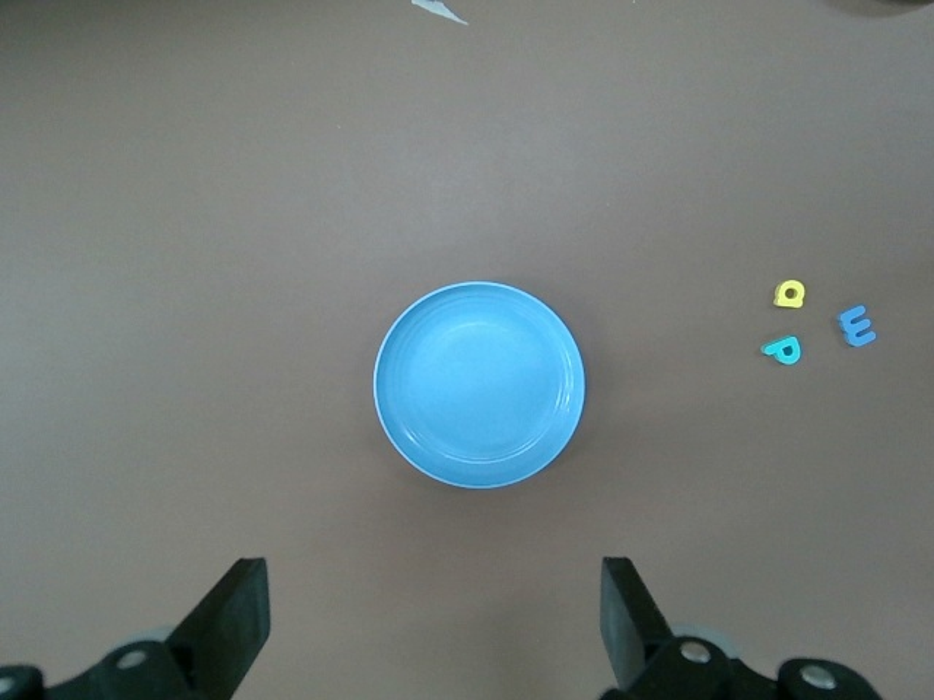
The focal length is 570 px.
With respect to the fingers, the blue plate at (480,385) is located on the right.
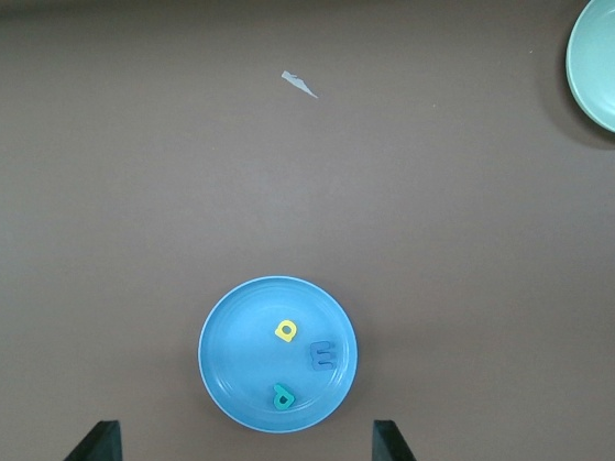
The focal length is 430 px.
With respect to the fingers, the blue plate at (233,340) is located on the left.
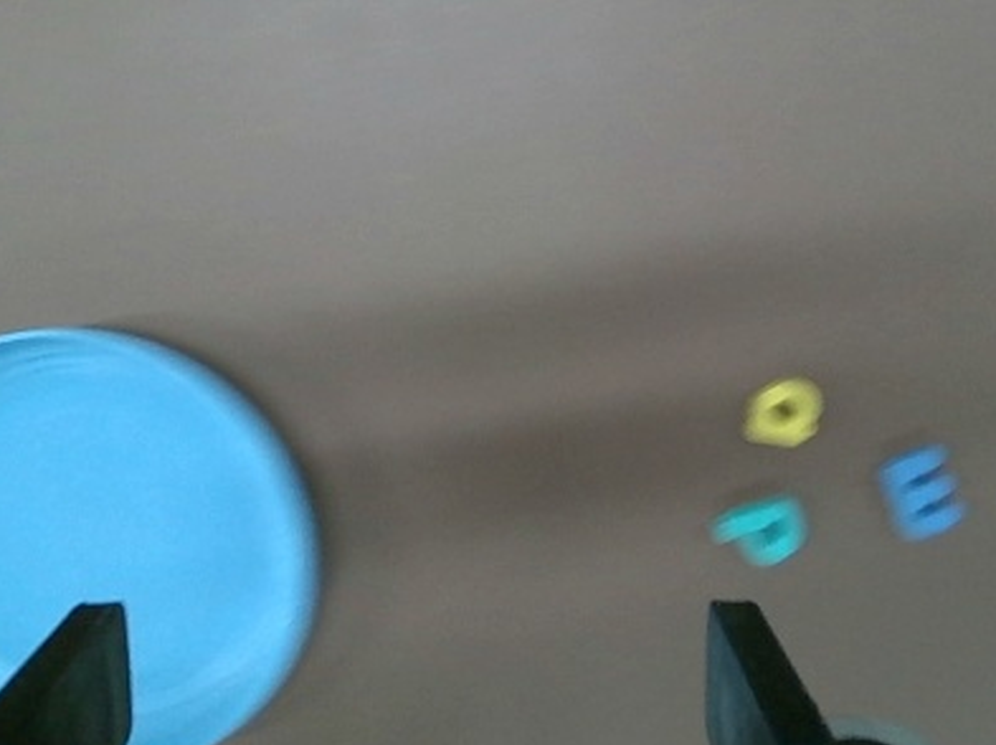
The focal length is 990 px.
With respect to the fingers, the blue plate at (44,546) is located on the left.
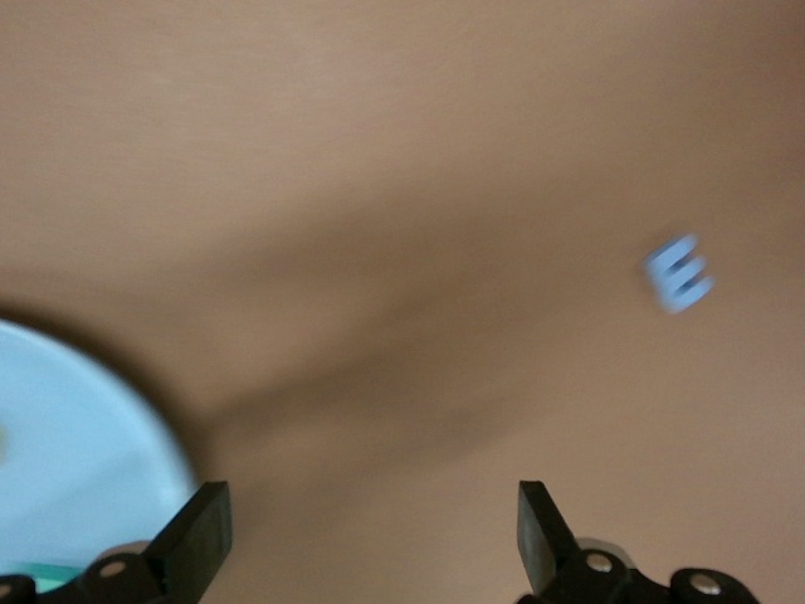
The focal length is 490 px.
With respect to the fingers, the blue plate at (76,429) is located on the left.
